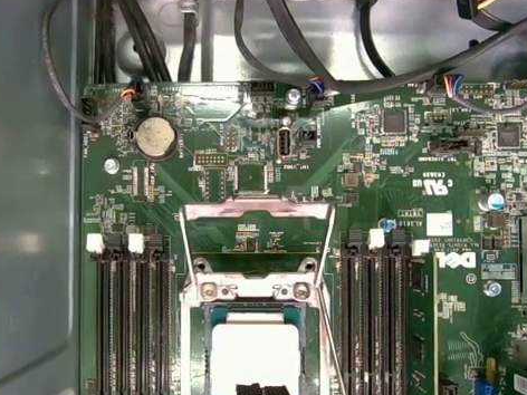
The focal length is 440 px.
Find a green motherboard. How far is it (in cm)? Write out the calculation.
Location: (258, 214)
Opposite edges: (82, 280), (524, 290)
Apparent size = sqrt((524 - 82)^2 + (290 - 280)^2) = 442 px
Real size ≈ 22.6 cm
Distance = focal length * real size / apparent size = 440 * 22.6 / 442 = 22.5 cm
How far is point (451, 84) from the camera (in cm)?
20.7
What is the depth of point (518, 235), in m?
0.223
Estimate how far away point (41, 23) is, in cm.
19.2
